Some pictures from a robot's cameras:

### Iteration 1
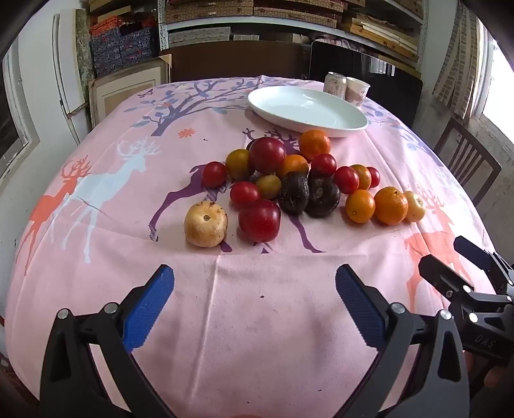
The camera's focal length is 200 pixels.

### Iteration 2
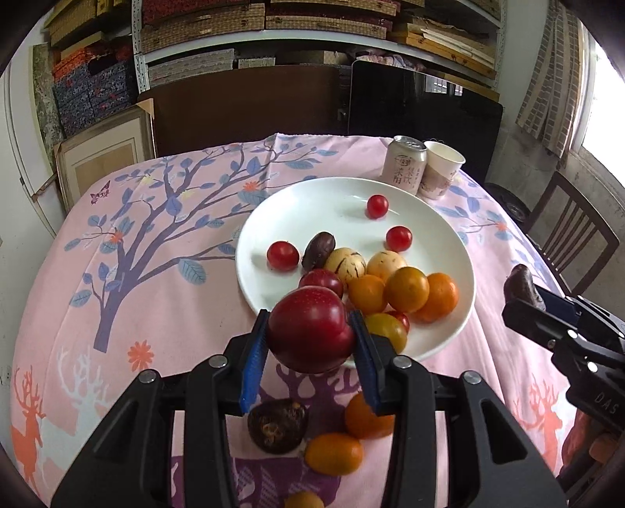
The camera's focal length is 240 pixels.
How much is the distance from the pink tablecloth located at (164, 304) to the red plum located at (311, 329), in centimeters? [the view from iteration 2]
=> 19.4 centimetres or so.
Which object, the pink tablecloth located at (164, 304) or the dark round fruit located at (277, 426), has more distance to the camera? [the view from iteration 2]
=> The pink tablecloth is further.
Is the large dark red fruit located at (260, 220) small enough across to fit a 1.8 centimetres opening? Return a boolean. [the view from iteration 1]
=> false
